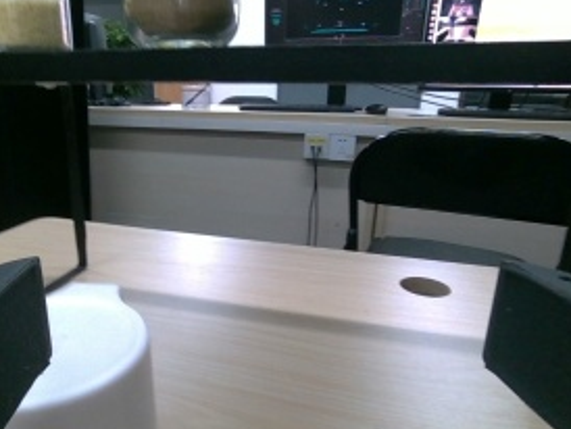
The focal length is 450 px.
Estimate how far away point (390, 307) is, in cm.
43.1
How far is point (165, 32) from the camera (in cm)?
21.3
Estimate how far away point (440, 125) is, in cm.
139.5
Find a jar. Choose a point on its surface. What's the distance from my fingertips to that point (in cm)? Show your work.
Where the fingertips would meet: at (259, 270), depth ≈ 11.2 cm
Jar: at (171, 21), depth ≈ 21.0 cm
Ahead = object depth - fingertip depth = 21.0 - 11.2 = 9.8 cm
Right of the fingertips ≈ -3.3 cm
Down from the fingertips ≈ -11.0 cm
Distance = √(ahead² + right² + down²) = √(9.8² + (-3.3)² + (-11.0)²) = 15.1 cm
